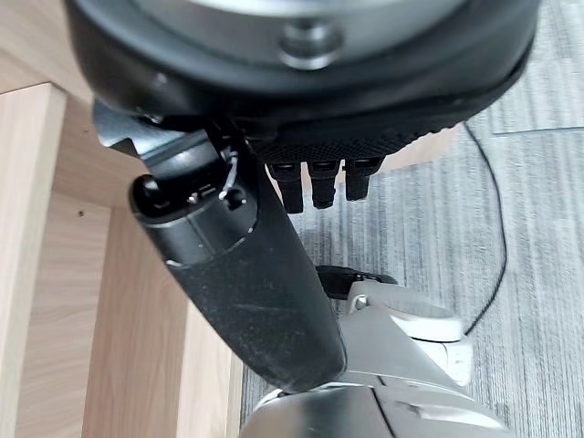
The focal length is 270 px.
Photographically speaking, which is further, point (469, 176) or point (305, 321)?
point (469, 176)

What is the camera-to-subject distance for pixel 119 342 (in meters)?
0.573

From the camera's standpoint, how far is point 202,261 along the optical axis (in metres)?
0.067

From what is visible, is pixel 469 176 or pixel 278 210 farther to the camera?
pixel 469 176

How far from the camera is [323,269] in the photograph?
558 mm

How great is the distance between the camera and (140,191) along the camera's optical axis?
67 millimetres

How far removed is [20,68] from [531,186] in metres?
0.767

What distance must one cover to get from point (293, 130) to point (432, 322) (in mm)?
283

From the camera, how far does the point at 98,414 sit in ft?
1.837

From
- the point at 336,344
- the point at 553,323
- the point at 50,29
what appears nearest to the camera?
the point at 336,344

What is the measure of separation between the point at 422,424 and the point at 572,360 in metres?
0.603

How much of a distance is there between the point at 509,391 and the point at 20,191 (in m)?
0.757

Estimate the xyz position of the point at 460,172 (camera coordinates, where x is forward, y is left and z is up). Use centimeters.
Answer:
(58.1, -35.3, 11.8)

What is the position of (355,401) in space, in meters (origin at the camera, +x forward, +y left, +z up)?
(0.130, -0.030, -0.081)

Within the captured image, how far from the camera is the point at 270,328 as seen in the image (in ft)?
0.269

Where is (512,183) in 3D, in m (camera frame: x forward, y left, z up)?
(0.557, -0.443, 0.090)

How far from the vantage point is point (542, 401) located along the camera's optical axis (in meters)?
0.491

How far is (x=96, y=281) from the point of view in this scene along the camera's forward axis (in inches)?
22.83

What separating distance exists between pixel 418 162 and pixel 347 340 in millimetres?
520

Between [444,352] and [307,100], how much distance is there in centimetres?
31.0

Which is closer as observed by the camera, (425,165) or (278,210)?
(278,210)

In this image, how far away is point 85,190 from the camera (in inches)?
19.37

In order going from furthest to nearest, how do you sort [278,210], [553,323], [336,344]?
[553,323] → [336,344] → [278,210]
